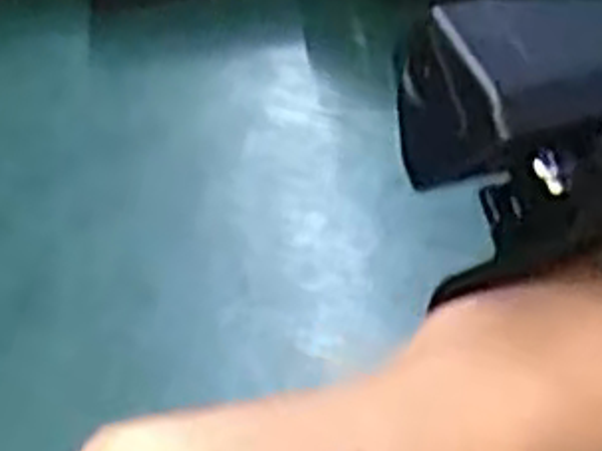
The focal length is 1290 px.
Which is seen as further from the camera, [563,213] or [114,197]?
[114,197]

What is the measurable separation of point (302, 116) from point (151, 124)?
0.050 metres

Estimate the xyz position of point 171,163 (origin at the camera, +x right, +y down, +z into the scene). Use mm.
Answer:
(-41, -20, 411)

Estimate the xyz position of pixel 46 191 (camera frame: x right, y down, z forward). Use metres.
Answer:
(-0.081, -0.011, 0.404)

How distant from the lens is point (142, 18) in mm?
462

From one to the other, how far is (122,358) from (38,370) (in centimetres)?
2.4

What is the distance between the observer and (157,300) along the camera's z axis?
37.9 centimetres

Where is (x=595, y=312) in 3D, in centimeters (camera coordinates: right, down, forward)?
(5.4, 1.6, 24.2)

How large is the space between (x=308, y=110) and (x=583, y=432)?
0.726 ft

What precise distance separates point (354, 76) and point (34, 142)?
11.2cm

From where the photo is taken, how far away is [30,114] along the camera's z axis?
0.426 metres

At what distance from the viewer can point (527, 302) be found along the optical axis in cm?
24.7

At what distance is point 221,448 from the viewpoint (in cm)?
18.8

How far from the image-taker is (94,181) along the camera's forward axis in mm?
406

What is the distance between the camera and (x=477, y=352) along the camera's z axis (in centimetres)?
23.7

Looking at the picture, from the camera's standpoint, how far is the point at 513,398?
0.228 metres

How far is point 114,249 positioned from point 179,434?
0.661 ft

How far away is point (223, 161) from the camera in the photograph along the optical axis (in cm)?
41.3
